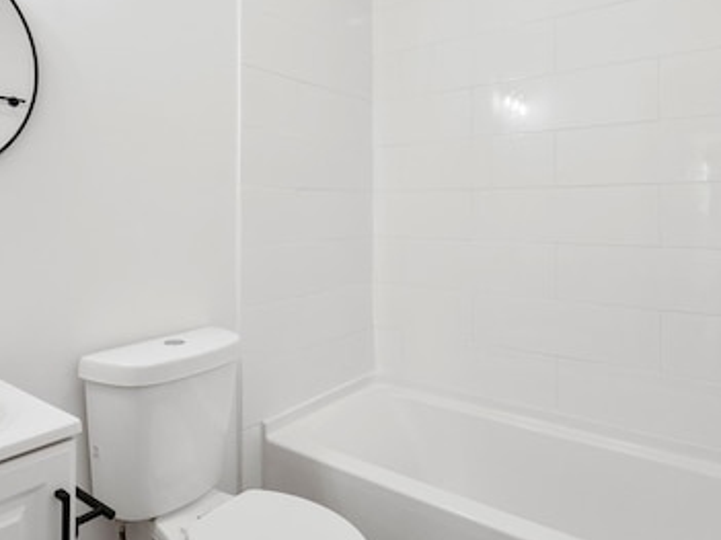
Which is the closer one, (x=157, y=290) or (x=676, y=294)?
(x=157, y=290)

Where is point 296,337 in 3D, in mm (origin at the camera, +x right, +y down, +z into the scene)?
(-253, 250, 2220)

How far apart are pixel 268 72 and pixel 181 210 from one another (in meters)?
0.63

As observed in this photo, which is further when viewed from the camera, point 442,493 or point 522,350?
point 522,350

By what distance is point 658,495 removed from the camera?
81.1 inches

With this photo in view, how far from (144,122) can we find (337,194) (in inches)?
37.6

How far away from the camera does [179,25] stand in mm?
1682

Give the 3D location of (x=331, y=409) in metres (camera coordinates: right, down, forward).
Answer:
(-0.13, 0.54, 2.34)

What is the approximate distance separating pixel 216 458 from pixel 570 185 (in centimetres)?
152

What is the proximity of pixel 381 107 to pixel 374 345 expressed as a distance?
1067mm

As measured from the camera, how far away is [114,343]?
157 centimetres

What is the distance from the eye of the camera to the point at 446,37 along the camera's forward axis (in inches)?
93.3

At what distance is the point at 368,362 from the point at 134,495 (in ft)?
4.37

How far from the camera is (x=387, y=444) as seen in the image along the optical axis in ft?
8.00

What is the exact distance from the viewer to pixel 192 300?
5.90ft

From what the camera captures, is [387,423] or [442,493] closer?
[442,493]

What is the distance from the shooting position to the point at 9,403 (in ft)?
3.58

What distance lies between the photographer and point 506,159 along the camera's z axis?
2.29m

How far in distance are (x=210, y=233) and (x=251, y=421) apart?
0.67 meters

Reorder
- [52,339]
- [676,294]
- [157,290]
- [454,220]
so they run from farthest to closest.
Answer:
[454,220], [676,294], [157,290], [52,339]

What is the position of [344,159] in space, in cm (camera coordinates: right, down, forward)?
(-8, -47, 241)

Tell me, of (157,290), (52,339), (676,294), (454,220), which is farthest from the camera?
(454,220)

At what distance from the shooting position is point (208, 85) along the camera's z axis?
1.80 m
